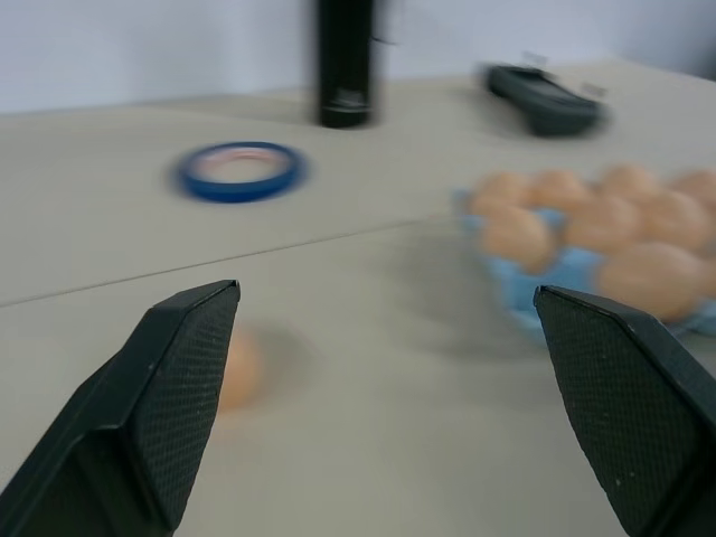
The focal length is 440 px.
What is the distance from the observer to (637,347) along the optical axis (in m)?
0.067

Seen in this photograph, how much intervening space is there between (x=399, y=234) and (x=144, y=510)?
0.270m

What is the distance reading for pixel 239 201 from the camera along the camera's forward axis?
0.357 meters

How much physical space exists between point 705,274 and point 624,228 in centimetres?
4.4

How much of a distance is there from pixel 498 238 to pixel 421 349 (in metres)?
0.074

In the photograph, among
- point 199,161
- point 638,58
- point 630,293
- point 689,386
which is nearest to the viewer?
point 689,386

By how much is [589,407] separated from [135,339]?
7.9 centimetres

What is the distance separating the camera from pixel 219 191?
1.166 feet

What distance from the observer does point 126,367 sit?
2.50 inches

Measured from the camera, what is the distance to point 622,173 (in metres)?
0.293

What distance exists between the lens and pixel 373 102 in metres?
0.507

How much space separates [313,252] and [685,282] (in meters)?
0.209

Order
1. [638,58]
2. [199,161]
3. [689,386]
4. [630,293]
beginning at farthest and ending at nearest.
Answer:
1. [638,58]
2. [199,161]
3. [630,293]
4. [689,386]

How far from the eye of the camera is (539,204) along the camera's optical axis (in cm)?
27.8

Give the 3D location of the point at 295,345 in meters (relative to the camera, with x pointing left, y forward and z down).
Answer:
(0.031, 0.227, 0.039)

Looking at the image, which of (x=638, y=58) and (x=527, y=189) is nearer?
(x=527, y=189)

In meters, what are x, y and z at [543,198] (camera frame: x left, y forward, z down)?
(-0.119, 0.279, -0.046)

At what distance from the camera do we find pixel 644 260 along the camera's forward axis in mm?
225

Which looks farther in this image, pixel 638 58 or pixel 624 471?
pixel 638 58

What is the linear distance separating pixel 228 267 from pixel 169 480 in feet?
0.735

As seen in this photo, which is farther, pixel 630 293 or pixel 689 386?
pixel 630 293

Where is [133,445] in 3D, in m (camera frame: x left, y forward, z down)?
(0.029, 0.057, 0.023)

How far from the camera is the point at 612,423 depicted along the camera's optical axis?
7.2 centimetres
